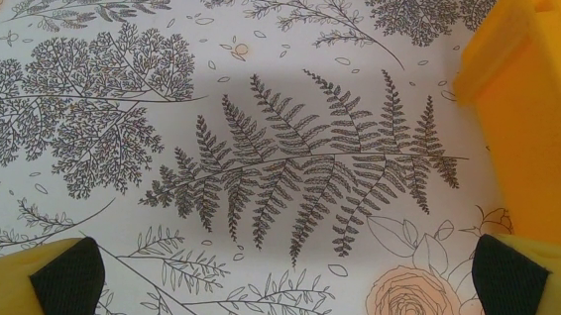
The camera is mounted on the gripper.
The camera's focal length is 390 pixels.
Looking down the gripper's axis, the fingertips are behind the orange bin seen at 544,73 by 64 mm.
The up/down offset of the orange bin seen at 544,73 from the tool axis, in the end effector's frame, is 24 mm up.
